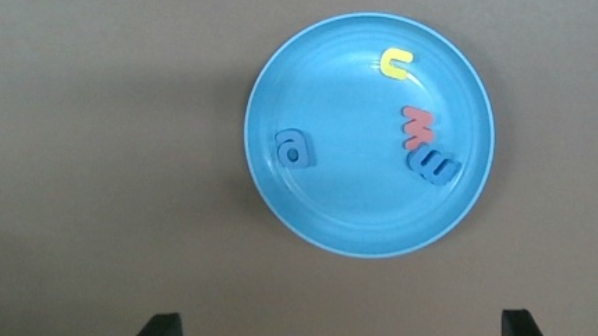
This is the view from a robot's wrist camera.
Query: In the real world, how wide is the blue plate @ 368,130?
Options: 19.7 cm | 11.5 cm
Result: 19.7 cm
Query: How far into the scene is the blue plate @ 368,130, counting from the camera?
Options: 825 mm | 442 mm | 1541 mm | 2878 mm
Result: 442 mm
